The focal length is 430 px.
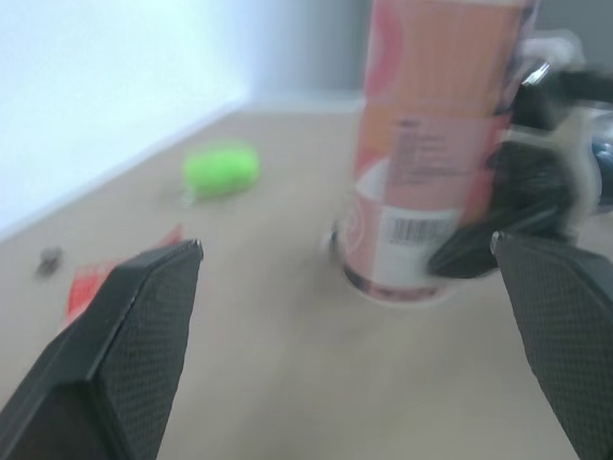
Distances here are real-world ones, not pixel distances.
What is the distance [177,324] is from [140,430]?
2.2 cm

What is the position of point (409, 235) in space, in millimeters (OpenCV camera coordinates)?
(55, 3, 225)

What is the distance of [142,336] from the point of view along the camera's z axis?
6.7 centimetres

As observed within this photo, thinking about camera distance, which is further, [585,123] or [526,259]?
[585,123]

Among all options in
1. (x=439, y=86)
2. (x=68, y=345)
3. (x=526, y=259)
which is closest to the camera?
(x=68, y=345)

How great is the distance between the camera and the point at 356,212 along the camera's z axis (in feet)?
0.80

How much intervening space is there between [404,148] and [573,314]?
0.14m

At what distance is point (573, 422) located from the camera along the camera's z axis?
70mm

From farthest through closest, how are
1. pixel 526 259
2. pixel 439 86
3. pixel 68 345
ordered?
1. pixel 439 86
2. pixel 526 259
3. pixel 68 345

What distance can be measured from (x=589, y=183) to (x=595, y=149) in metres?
0.03

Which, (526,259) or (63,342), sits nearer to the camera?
(63,342)

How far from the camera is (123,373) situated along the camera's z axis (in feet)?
0.20

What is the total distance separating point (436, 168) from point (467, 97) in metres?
0.04

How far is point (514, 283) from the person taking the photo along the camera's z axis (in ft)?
0.31

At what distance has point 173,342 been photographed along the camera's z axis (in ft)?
0.26

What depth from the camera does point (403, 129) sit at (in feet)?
0.65

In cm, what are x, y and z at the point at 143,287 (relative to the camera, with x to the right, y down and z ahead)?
(-2.7, 0.9, 6.9)

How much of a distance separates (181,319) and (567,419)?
0.242ft

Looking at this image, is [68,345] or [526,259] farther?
[526,259]

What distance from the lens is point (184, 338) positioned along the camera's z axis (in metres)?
0.09

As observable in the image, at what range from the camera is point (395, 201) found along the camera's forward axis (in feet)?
0.72

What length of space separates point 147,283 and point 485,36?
16.4 centimetres

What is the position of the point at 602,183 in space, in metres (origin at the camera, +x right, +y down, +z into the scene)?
(0.162, -0.025, 0.228)
